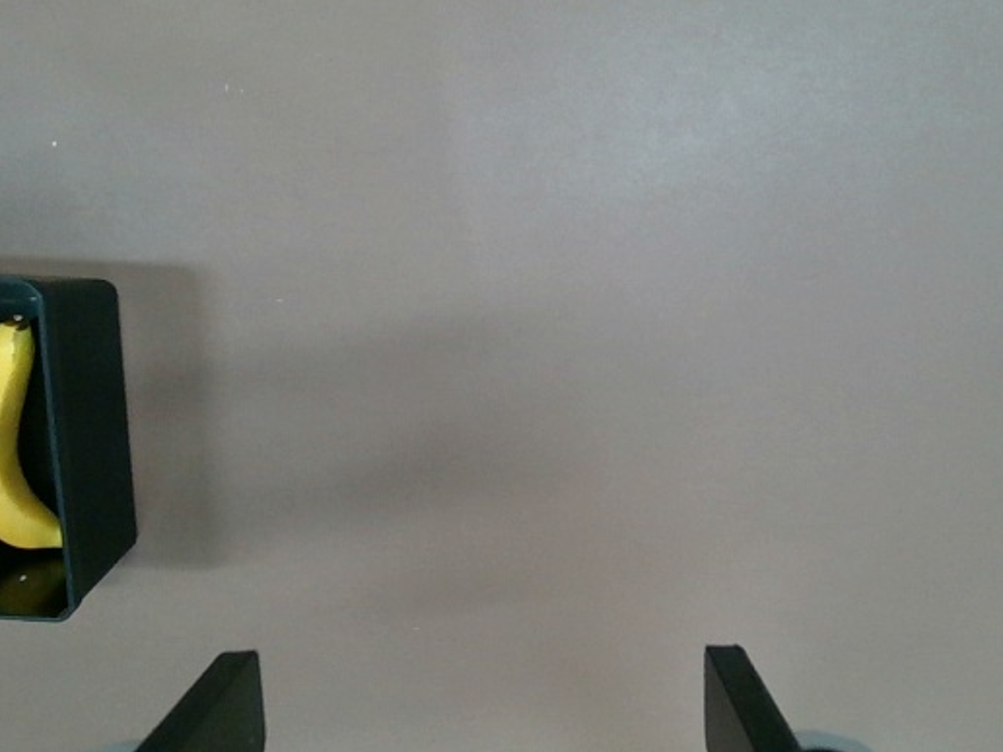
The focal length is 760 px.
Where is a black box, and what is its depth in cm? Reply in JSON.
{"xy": [72, 428], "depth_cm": 51.0}
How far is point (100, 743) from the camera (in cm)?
66.5
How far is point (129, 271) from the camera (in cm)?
56.7
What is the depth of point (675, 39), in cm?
51.7
